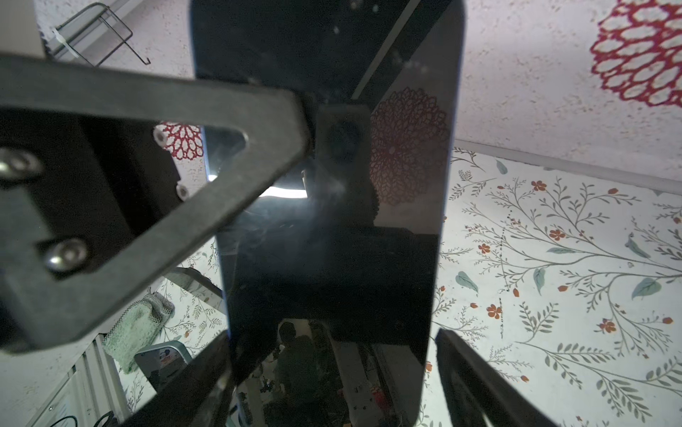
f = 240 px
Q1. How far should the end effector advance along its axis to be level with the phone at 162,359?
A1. 4.1 inches

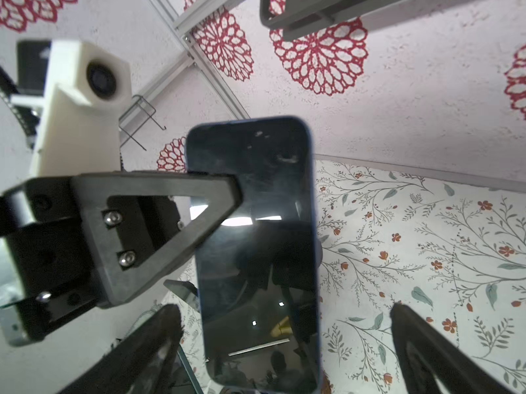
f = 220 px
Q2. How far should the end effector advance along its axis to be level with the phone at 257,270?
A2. 1.3 inches

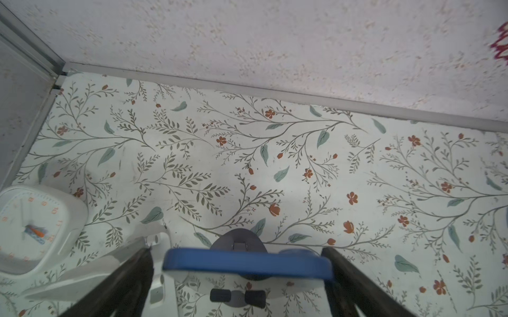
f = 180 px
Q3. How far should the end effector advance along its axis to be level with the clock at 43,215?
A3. 4.1 inches

